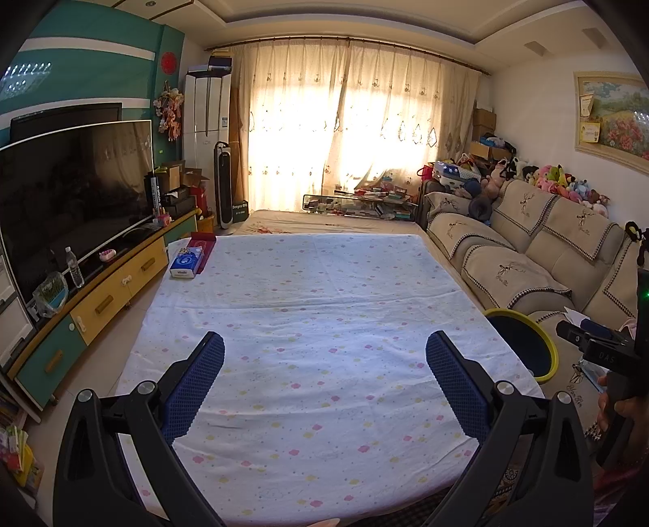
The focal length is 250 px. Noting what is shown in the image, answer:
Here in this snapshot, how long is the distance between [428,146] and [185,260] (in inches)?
117.89

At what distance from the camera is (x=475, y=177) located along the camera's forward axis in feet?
6.856

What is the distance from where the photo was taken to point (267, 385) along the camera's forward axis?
10.40 inches

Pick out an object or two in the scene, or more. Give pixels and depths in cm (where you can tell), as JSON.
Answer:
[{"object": "television", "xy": [73, 191]}, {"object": "blue tissue pack", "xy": [185, 264], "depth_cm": 44.0}, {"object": "low cabinet", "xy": [101, 299]}, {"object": "flowered tablecloth", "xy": [316, 308], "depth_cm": 39.9}]

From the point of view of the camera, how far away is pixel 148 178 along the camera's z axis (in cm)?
160.1

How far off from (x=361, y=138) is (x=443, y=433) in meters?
2.938

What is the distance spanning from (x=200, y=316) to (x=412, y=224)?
8.138ft

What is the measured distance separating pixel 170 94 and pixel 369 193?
95.27 inches

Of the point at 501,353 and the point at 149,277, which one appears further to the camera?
the point at 149,277

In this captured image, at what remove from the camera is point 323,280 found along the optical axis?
1.555ft

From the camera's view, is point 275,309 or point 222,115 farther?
point 222,115

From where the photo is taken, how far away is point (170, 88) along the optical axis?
1.674 meters

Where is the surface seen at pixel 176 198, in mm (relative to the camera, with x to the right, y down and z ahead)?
(-1236, -582, 1807)

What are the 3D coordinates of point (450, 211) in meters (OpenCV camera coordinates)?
(1.174, -0.513, 2.038)

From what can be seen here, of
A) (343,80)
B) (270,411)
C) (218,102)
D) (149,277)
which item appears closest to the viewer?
(270,411)

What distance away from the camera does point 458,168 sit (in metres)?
2.109

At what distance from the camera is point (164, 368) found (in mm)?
259

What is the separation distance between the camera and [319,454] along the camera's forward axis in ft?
0.636
